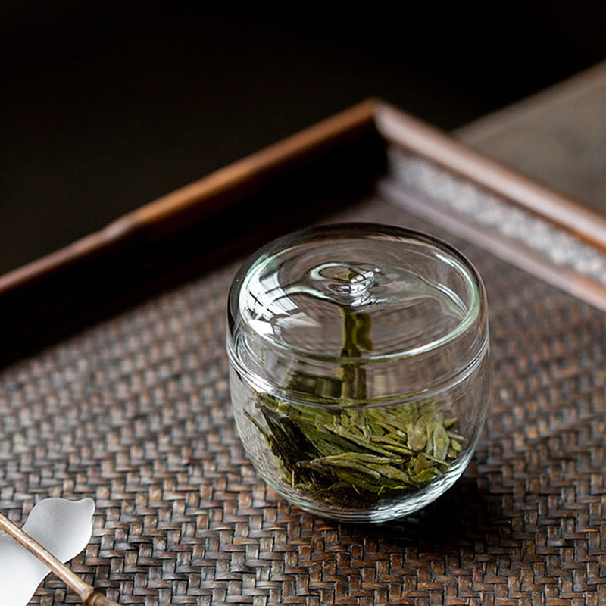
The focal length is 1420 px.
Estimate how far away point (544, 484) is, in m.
0.44
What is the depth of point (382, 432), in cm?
39.8
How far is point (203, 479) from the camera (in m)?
0.45
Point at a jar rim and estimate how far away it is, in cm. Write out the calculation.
Pixel: (365, 232)
Edges: (235, 277), (485, 295)
Size in the image = √((485 - 235)² + (295 - 277)²) = 251 px
Physical size ≈ 7.2 cm
Depth = focal length × physical size / size in the image = 1420 × 7.2 / 251 = 40.7 cm
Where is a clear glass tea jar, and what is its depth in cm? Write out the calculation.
Pixel: (359, 369)
Edges: (348, 223), (370, 521)
Size in the image = √((370 - 348)² + (521 - 223)²) = 299 px
Physical size ≈ 8.4 cm
Depth = focal length × physical size / size in the image = 1420 × 8.4 / 299 = 39.9 cm
